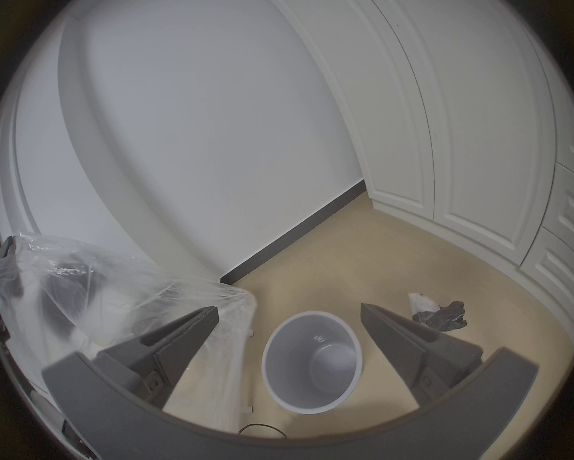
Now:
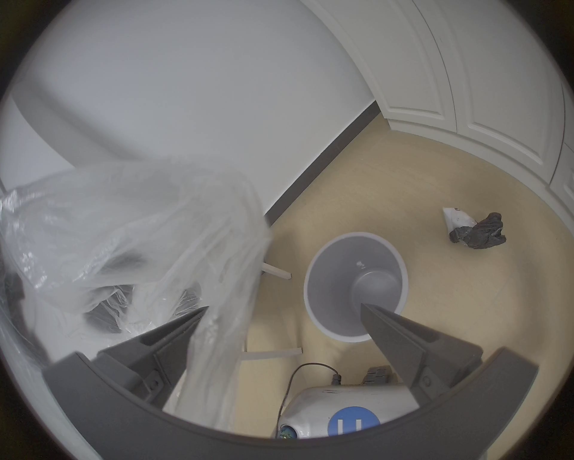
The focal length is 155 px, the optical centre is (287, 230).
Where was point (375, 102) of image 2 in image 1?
[363, 181]
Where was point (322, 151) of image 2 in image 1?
[307, 217]
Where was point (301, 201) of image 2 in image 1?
[278, 260]
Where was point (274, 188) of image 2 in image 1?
[255, 242]
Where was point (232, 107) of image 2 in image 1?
[236, 159]
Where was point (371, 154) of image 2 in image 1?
[351, 229]
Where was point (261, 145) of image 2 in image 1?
[253, 200]
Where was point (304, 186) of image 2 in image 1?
[284, 246]
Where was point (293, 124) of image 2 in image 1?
[286, 188]
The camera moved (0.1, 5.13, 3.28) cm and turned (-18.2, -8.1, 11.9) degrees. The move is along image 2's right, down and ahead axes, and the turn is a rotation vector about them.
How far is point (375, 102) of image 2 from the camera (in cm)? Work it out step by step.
Match in image 1: (363, 181)
Lens distortion: too large to triangulate
Depth ≈ 72.7 cm
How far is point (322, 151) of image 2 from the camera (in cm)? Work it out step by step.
Match in image 1: (307, 217)
Lens distortion: too large to triangulate
Depth ≈ 86.0 cm
